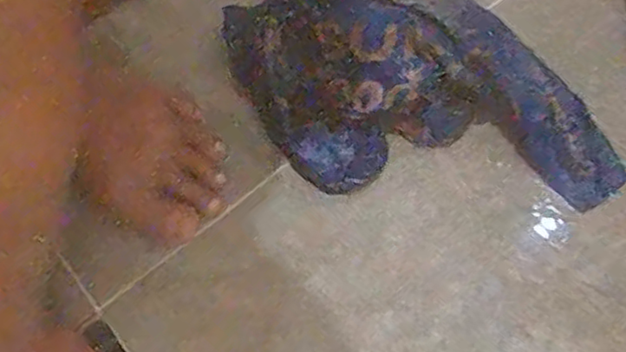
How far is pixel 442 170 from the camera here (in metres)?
0.528

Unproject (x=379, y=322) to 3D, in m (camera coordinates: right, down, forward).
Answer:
(0.048, 0.107, 0.482)

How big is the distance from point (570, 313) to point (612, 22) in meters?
0.283

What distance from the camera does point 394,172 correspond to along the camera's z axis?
0.526 meters

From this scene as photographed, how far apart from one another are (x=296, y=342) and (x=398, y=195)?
5.50 inches

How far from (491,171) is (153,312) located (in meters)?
0.287

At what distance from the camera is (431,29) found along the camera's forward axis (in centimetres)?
49.0

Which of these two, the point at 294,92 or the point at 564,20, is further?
the point at 564,20

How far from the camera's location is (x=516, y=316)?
0.490 meters

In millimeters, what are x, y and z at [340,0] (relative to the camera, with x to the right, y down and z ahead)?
(22, -141, 507)

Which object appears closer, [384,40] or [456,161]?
[384,40]

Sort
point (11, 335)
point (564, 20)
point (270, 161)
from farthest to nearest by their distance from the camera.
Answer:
1. point (564, 20)
2. point (270, 161)
3. point (11, 335)

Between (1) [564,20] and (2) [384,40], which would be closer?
(2) [384,40]

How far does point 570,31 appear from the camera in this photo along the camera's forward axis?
58.9cm

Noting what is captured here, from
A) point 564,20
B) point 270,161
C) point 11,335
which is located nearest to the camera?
point 11,335

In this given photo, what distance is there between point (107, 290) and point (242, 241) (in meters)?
0.106

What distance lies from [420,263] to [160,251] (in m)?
0.199

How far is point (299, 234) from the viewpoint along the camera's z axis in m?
0.505

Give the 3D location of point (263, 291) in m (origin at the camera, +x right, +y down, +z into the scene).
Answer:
(-0.038, 0.087, 0.490)

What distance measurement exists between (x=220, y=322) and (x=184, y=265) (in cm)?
5.1

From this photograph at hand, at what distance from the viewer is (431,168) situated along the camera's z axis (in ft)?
1.734

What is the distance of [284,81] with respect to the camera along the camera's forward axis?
50.9cm

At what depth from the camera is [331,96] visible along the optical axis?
0.495 m
